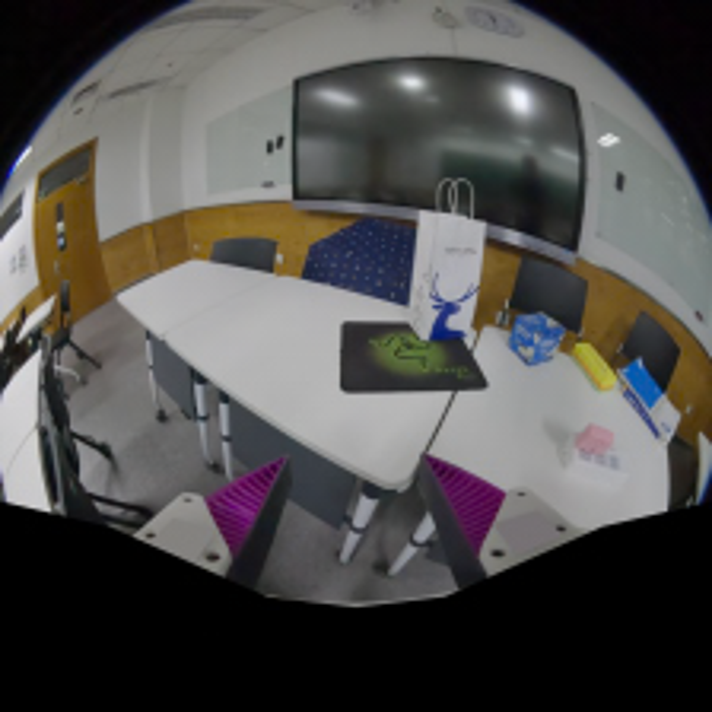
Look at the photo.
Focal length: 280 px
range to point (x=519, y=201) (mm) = 1099
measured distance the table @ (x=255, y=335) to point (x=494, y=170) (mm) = 1397
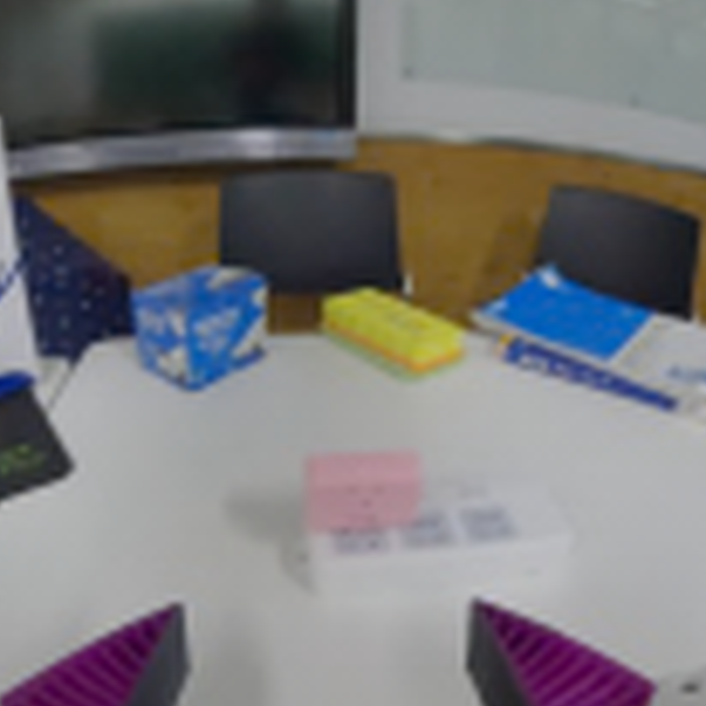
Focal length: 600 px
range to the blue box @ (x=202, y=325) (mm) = 563
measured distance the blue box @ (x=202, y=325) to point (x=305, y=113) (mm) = 1034
